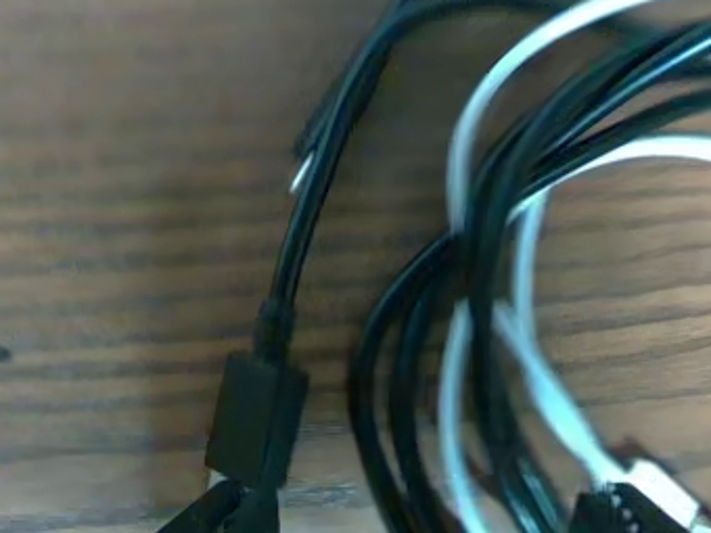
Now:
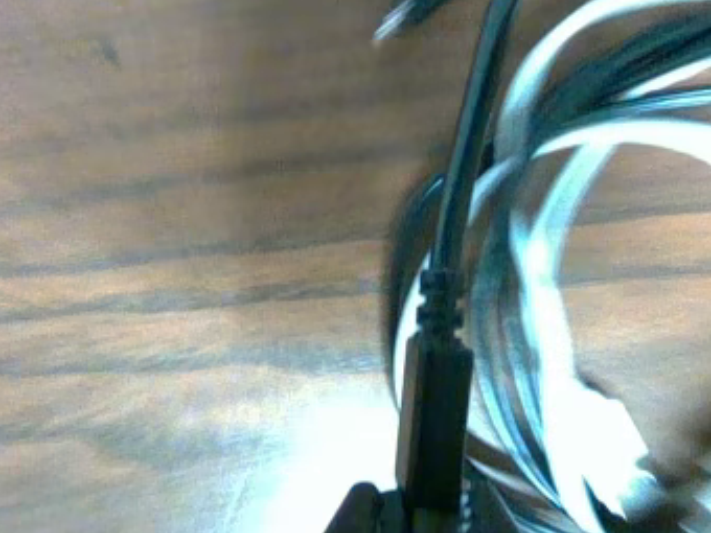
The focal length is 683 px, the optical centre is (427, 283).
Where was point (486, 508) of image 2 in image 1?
on the gripper
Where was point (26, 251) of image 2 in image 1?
out of view
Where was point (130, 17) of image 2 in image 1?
[41, 316]
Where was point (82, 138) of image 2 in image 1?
out of view
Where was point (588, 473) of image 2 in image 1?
out of view
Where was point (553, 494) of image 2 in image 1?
out of view
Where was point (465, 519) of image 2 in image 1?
on the gripper
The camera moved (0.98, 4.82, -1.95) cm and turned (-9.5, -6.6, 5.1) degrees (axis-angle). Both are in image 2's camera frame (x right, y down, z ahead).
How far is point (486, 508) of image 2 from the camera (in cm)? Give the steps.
Match in image 1: it moves with the camera, so can't triangulate
Estimated depth ≈ 8.3 cm
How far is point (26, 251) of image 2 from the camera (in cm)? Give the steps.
Match in image 1: out of view, so can't triangulate
Estimated depth ≈ 14.8 cm
